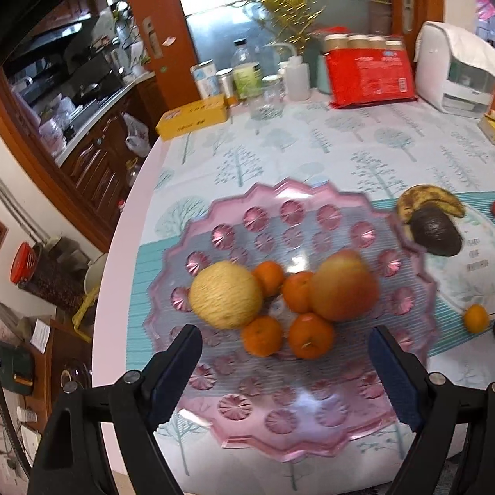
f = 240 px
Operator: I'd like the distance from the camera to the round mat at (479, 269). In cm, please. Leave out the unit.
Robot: 25.7
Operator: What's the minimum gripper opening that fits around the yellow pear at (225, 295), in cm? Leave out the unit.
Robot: 6.3
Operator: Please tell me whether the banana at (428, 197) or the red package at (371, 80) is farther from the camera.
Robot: red package
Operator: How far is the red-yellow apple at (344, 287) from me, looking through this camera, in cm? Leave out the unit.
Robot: 19.4
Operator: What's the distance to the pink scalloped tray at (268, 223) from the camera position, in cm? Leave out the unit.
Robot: 28.2
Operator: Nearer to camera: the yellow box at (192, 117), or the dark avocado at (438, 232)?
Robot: dark avocado
